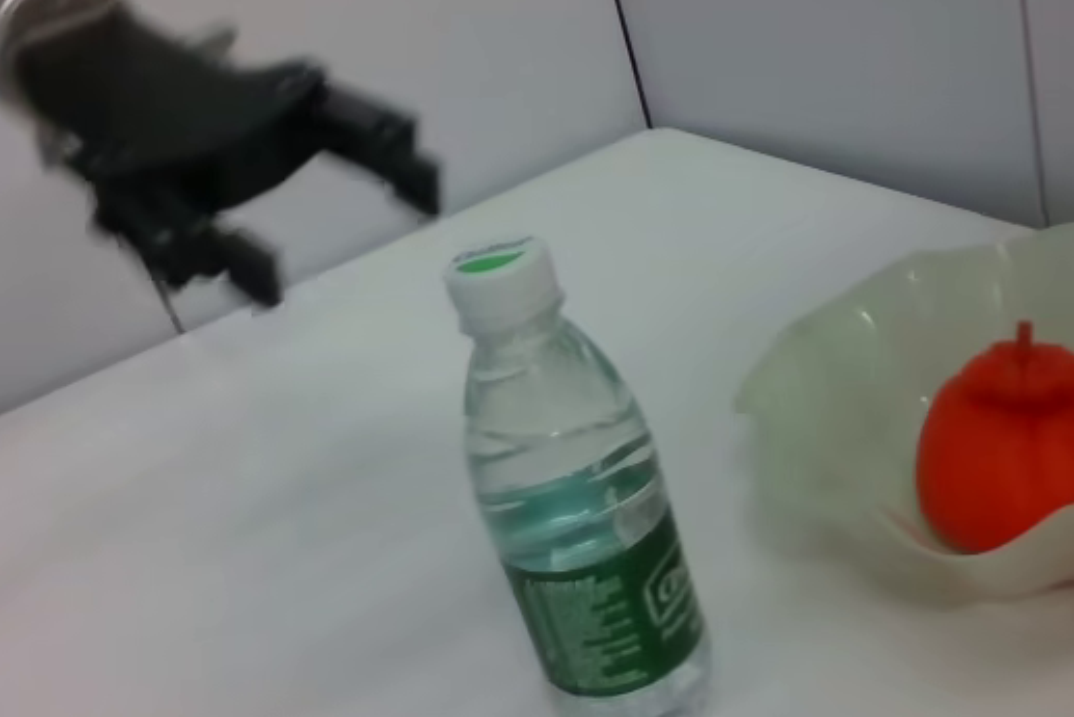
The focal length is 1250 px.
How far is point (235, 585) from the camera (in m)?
0.593
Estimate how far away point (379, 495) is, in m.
0.627
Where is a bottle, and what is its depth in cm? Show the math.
Location: (557, 443)
Opposite edges: (485, 523), (656, 466)
Size in pixels = √((656 − 485)² + (523 − 466)²) = 180 px
Real size ≈ 5.7 cm
Depth = focal length × real size / size in pixels = 1250 × 5.7 / 180 = 39.6 cm
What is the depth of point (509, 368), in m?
0.374
